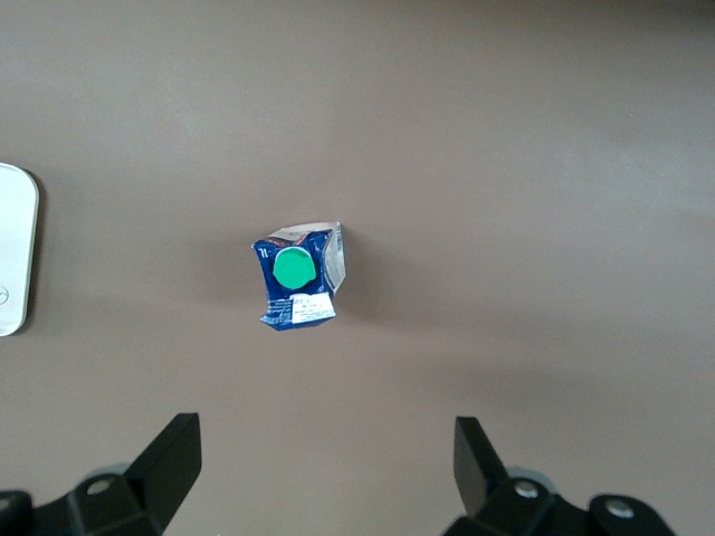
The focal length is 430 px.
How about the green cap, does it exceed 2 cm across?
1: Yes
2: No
1
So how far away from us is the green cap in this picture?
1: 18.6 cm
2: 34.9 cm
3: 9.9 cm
2
